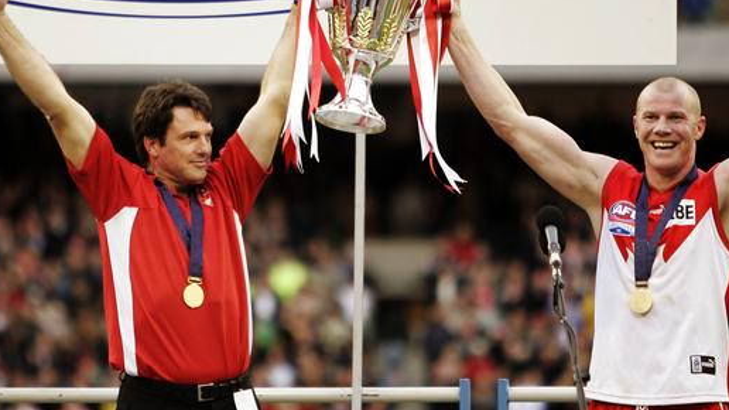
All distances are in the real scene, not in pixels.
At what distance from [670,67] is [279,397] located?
194 centimetres

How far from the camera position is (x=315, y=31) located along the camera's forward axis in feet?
39.0

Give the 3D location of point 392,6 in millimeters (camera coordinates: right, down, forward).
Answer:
(88, -635, 11699)

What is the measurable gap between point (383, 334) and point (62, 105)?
24677mm

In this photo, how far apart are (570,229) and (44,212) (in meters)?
5.53

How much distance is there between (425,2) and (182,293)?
4.71 feet

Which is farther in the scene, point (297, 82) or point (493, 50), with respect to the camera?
point (493, 50)

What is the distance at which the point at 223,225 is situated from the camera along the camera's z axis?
1162 centimetres

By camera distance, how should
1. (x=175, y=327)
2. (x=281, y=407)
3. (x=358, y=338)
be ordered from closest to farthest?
(x=175, y=327)
(x=358, y=338)
(x=281, y=407)

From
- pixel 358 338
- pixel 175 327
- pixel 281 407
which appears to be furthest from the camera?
pixel 281 407

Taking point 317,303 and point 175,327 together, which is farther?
point 317,303

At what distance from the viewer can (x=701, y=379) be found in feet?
37.2

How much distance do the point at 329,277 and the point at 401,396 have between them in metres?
20.7

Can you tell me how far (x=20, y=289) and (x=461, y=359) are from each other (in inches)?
190

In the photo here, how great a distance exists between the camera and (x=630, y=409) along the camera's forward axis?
1143cm

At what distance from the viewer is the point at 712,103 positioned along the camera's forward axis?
142 feet

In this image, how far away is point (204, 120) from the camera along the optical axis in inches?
464

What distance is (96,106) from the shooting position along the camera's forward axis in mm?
42620

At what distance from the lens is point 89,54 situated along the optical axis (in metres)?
14.1

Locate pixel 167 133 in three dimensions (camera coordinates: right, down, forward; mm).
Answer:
(-626, -227, 11638)

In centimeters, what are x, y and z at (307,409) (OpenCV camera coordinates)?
(-46, 164, 2948)

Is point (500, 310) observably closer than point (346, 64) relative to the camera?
No

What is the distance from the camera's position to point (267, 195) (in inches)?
1579
